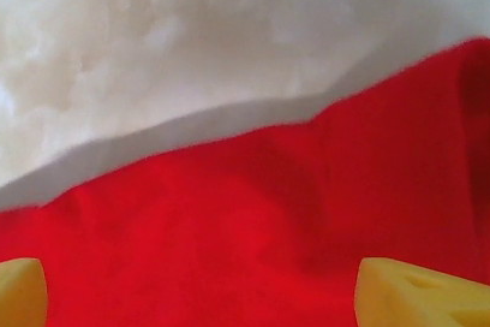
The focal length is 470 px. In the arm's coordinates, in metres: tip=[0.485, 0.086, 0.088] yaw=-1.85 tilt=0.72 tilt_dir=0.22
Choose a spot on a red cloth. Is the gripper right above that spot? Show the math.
Red cloth: at (234, 231)
Spot straight below the gripper: (275, 244)
Error right in the image ≈ -0.013 m
Error up in the image ≈ 0.003 m
Image right, in the arm's axes = (cos(yaw), sin(yaw)) = (cos(-1.85), sin(-1.85)) = (-0.276, -0.961)
Image up, in the arm's axes = (-sin(yaw), cos(yaw)) = (0.961, -0.276)
Move = error right * image right + error up * image up = -0.013 * (-0.276, -0.961) + 0.003 * (0.961, -0.276) = (0.006, 0.012) m
New position = tip + move = (0.485, 0.086) + (0.006, 0.012) = (0.491, 0.098) m
Distance to move = sqrt(0.006^2 + 0.012^2) = 0.013 m
Lined up (within 0.02 m)? 0.013 < 0.02, so yes
